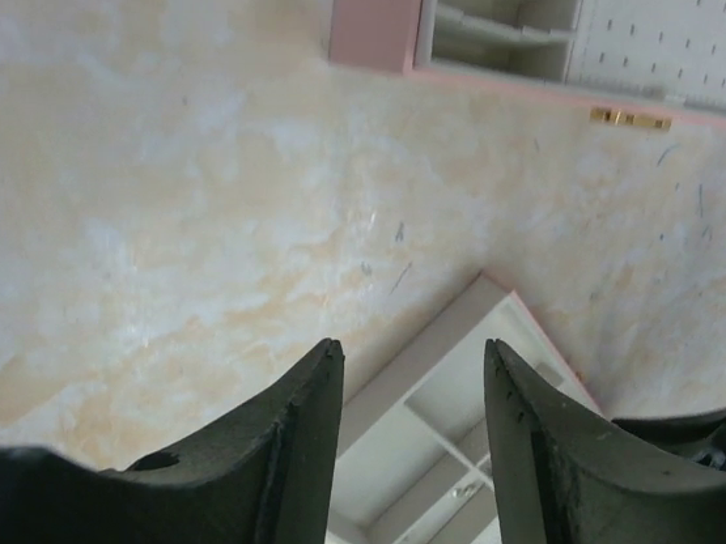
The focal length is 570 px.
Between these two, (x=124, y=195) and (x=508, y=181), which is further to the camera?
(x=508, y=181)

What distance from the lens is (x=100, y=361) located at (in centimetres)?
26.2

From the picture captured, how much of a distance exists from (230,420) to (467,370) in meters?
0.26

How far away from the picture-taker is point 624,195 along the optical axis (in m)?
0.34

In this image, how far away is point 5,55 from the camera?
0.685ft

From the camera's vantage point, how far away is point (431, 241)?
0.986 ft

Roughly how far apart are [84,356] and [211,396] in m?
0.06

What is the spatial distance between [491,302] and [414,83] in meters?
0.13

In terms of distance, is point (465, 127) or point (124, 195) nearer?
point (124, 195)

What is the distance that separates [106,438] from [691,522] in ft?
0.93

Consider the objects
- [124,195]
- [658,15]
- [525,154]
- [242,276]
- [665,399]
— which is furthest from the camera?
[665,399]

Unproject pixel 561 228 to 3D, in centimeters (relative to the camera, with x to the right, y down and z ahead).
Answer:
(12.0, -2.6, 33.1)

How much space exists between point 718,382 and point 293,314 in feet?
1.27

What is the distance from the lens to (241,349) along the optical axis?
28.5cm

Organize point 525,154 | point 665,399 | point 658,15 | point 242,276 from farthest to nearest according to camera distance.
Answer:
point 665,399 → point 525,154 → point 242,276 → point 658,15

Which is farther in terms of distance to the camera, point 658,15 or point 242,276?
point 242,276

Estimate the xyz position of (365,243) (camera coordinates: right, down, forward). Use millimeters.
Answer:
(2, -14, 288)

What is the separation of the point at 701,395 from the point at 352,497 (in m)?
0.32

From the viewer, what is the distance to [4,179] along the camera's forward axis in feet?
0.73

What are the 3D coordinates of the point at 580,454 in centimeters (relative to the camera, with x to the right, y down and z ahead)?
(2.8, 2.4, 7.0)

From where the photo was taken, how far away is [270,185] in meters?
0.26

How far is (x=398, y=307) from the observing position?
1.014 feet

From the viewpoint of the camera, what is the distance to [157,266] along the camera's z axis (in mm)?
255
